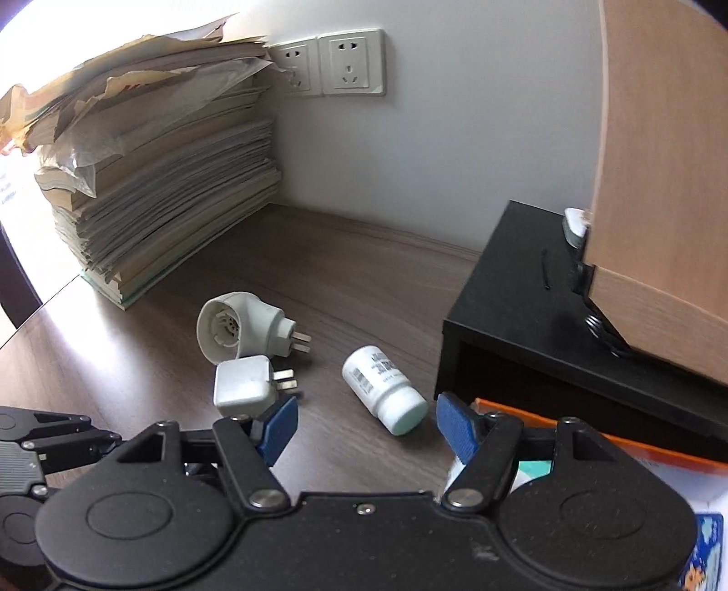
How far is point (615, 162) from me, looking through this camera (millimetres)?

The camera sees point (615, 162) at a depth of 140mm.

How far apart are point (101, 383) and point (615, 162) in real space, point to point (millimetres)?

Measured point to point, point (101, 383) and point (615, 162) are 436mm apart.

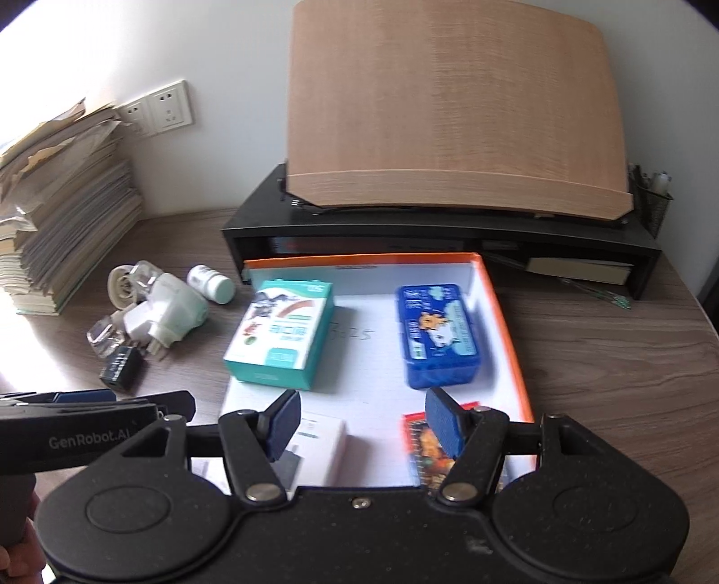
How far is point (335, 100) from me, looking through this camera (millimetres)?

The camera sees point (335, 100) at a depth of 297mm.

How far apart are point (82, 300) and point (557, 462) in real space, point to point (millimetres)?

Measured point to point, point (82, 300) and point (557, 462) are 595mm apart.

